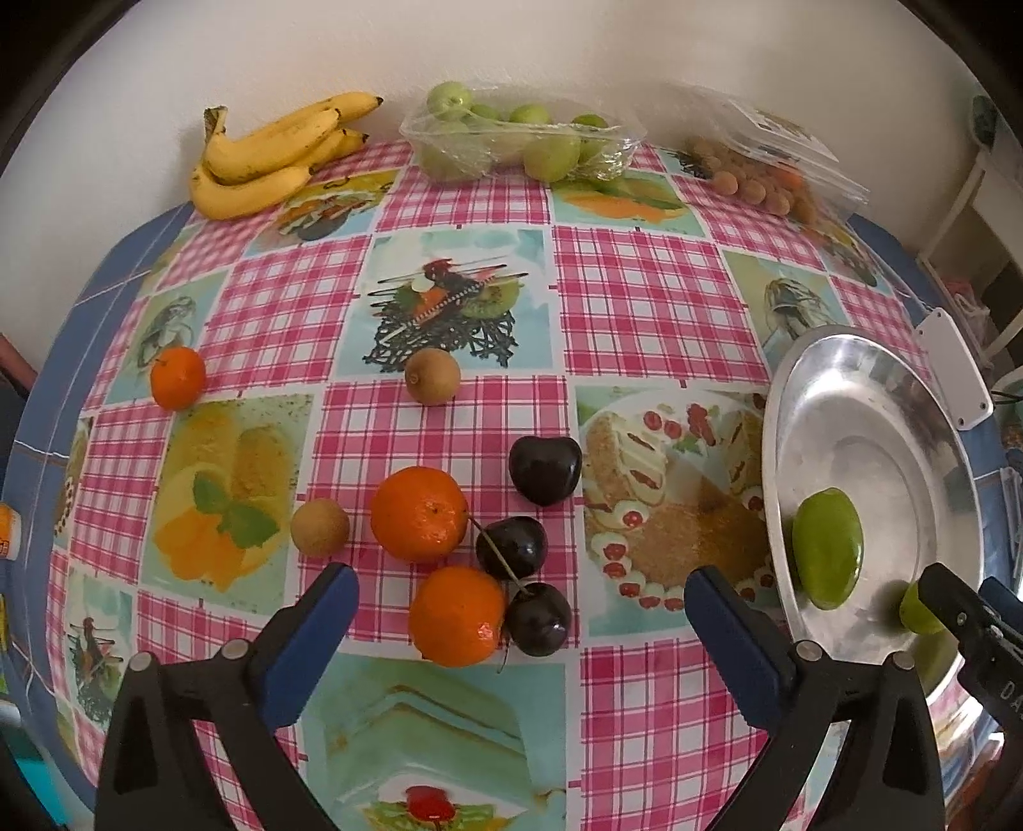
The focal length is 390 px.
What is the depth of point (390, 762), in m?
0.12
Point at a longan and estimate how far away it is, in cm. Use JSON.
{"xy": [320, 526], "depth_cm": 13.6}
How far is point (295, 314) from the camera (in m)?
0.20
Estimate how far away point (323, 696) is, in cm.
12.5
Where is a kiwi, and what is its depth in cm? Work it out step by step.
Position in the image: (433, 376)
Opposite edges: (432, 348), (432, 406)
Size in the image = 406 - 348 = 58 px
True size ≈ 2.5 cm
Distance = focal length · true size / size in the image = 390 · 2.5 / 58 = 16.8 cm
